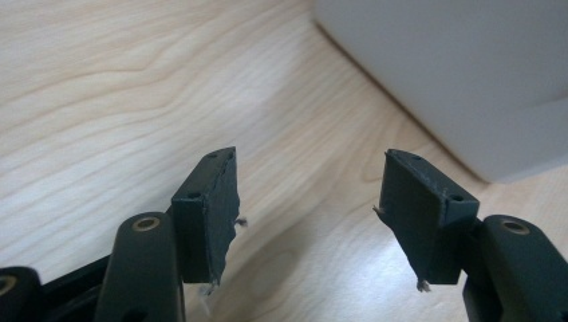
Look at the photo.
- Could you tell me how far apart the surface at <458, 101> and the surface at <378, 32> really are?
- 5.4 centimeters
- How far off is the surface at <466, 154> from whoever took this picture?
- 15.8 centimeters
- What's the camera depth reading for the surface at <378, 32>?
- 15.5 centimeters
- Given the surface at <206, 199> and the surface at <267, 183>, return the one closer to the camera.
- the surface at <206, 199>
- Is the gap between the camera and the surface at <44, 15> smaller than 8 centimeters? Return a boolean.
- false
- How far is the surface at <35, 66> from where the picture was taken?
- 13.8 centimeters
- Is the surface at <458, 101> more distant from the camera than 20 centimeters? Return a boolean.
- false
